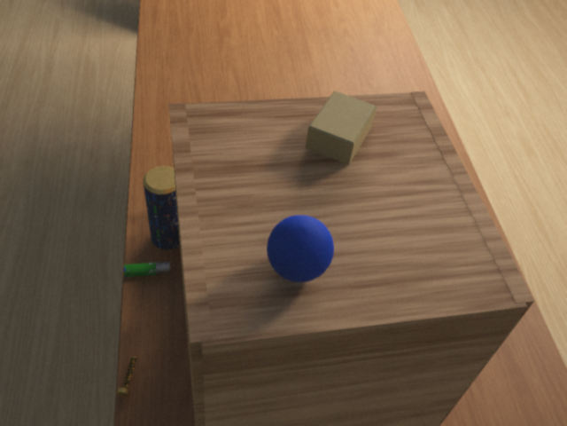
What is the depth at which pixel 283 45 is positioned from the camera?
1.275 metres

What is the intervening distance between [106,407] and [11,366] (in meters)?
0.255

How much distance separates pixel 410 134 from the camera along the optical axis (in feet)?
1.846

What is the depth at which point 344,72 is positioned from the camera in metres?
1.232

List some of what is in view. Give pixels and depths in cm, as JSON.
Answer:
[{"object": "block", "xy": [340, 127], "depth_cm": 51.9}, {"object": "bolt", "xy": [127, 380], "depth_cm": 74.9}]

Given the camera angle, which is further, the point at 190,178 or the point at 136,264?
the point at 136,264

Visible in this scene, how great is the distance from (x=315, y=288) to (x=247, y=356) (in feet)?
0.229

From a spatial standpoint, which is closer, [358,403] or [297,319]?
[297,319]

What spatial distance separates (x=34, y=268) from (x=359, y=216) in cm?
131.0

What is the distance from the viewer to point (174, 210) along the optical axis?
0.834m

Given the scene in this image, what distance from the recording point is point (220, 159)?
0.519m

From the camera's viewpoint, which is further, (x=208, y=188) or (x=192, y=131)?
(x=192, y=131)

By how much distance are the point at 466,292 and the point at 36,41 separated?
2183 millimetres

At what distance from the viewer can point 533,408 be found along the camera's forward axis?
782 millimetres

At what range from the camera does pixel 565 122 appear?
2.170 metres

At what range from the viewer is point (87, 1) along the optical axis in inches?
95.41

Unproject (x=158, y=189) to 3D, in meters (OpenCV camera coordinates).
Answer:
(-0.169, -0.032, 0.798)

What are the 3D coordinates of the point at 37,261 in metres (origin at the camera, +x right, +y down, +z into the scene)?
(-0.660, 0.130, 1.586)
